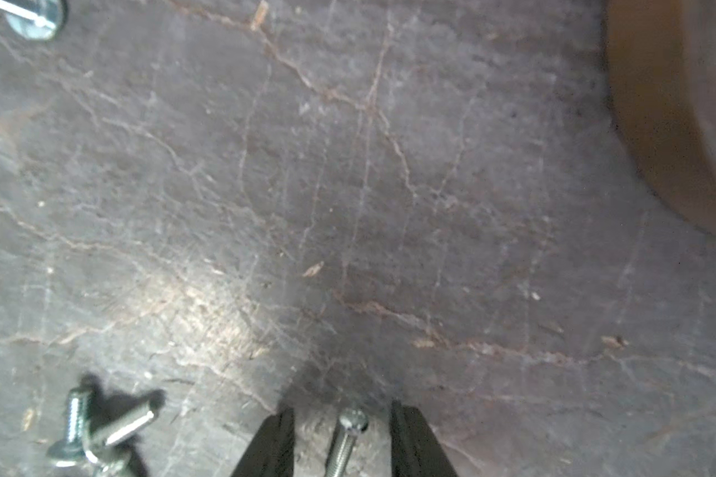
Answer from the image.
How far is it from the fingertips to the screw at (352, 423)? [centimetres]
0.5 cm
